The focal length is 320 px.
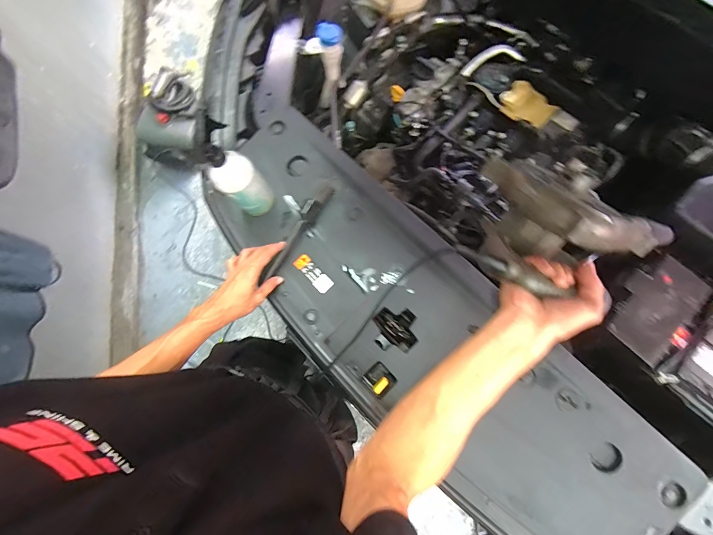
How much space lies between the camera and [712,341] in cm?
61.0

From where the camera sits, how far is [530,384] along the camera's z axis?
549 mm

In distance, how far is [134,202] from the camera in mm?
1621

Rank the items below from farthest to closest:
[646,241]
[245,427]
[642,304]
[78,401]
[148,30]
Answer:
[148,30], [642,304], [646,241], [245,427], [78,401]

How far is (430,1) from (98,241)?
1654 mm

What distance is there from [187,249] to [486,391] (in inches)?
63.79

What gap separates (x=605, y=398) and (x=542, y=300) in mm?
307

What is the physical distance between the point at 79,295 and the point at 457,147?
1652mm

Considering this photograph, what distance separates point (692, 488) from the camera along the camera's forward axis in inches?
19.12

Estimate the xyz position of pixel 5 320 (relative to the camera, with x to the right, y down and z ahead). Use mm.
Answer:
(-879, 132, 806)

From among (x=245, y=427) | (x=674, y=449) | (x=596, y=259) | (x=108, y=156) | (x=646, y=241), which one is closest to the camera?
(x=245, y=427)

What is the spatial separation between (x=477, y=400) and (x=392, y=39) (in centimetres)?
93.2

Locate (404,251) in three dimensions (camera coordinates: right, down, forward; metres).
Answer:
(0.091, -0.030, 0.609)

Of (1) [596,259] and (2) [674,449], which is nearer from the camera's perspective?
(2) [674,449]

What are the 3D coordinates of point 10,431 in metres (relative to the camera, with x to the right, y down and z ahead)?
(-0.216, 0.103, 0.201)

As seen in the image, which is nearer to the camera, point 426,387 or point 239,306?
point 426,387

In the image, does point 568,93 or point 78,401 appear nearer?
point 78,401

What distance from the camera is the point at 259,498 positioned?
28.2 cm

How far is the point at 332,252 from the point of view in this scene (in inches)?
24.72

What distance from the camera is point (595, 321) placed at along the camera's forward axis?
356mm

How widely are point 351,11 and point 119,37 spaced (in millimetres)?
1635

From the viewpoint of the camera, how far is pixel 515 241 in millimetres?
432

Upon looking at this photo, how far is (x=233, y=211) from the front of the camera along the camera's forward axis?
2.112 feet
